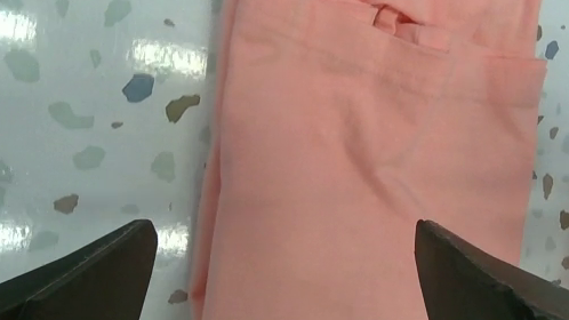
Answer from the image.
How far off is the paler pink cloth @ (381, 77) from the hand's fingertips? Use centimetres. 13.4
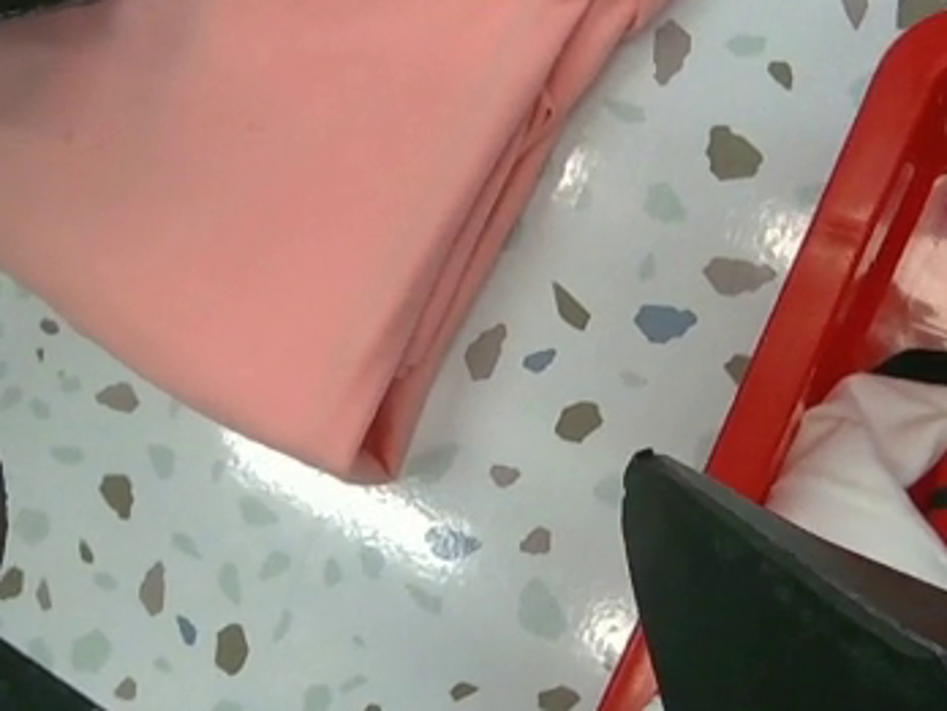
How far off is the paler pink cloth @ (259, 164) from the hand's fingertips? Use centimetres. 24.9
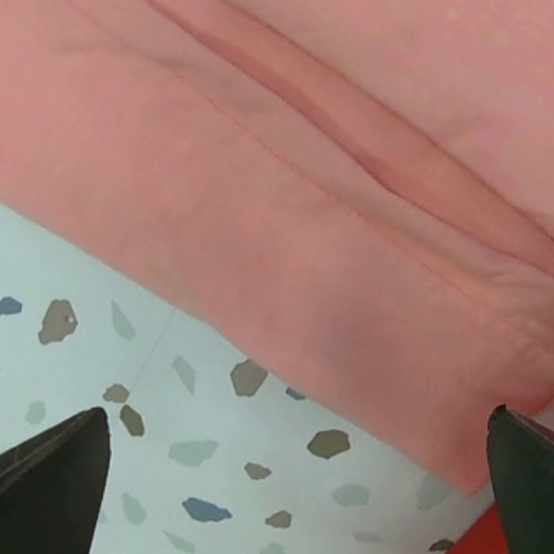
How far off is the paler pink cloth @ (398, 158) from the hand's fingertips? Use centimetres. 9.3
